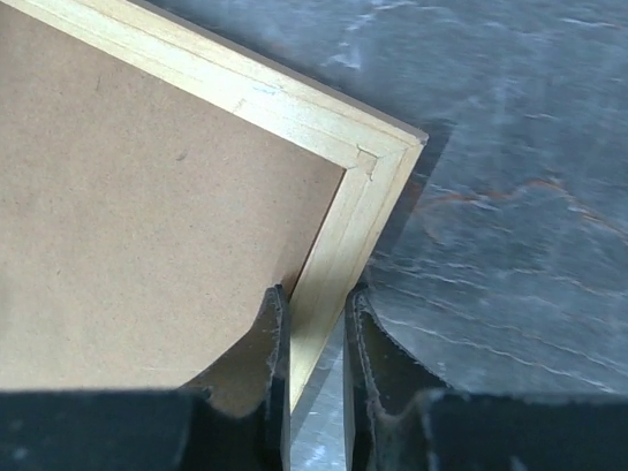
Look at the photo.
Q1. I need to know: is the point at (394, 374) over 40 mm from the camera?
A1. Yep.

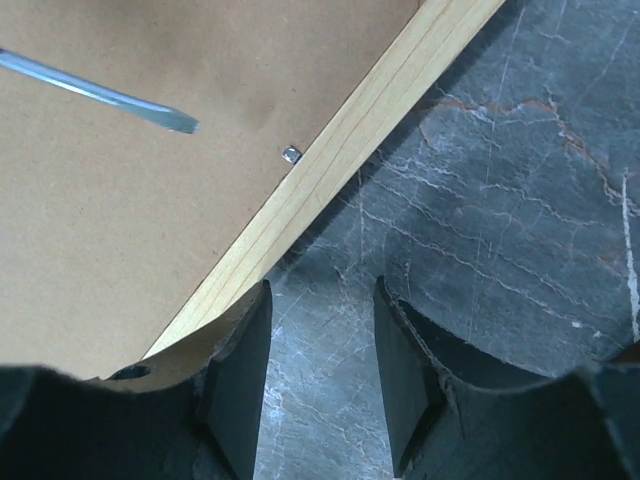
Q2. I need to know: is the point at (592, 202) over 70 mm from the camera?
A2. Yep.

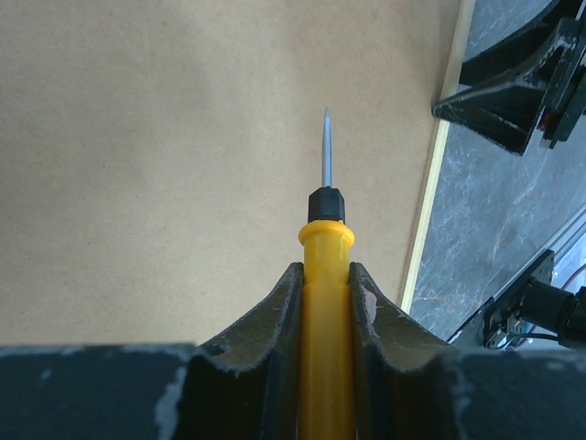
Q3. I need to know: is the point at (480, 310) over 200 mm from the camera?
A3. Yep.

